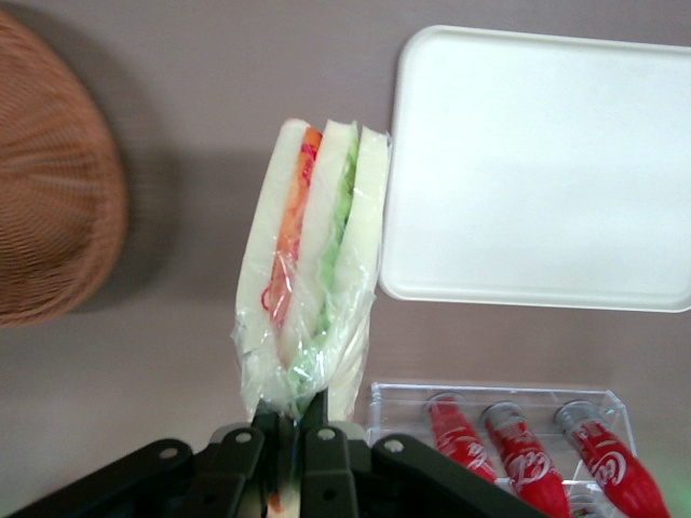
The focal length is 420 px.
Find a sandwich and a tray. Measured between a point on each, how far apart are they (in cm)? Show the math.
Sandwich: pixel (312, 260), depth: about 15.7 cm
Tray: pixel (540, 162), depth: about 42.0 cm
Difference across the image: about 23.0 cm
Depth difference = 42.0 - 15.7 = 26.3 cm
Total distance = sqrt(difference across the image^2 + depth difference^2) = sqrt(23.0^2 + 26.3^2) = 34.9 cm
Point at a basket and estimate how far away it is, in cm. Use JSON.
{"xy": [49, 182], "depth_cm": 39.5}
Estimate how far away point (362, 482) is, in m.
0.106
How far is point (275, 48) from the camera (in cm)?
37.5
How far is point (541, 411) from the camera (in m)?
0.541
